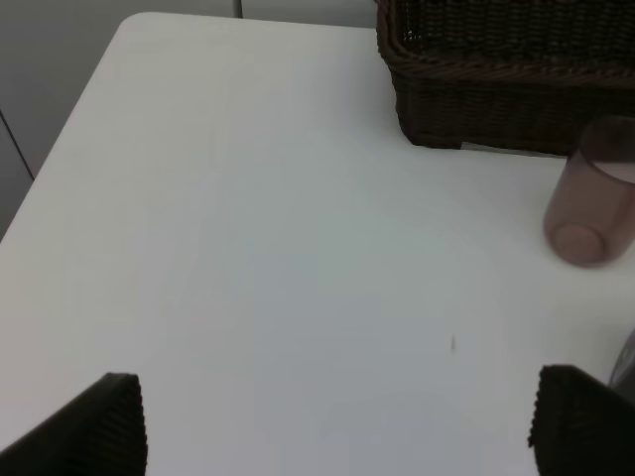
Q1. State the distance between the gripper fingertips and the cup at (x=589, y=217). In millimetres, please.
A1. 348 millimetres

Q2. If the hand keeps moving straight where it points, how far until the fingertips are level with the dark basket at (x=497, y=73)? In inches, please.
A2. 14.0 inches

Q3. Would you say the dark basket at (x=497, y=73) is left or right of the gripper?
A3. right

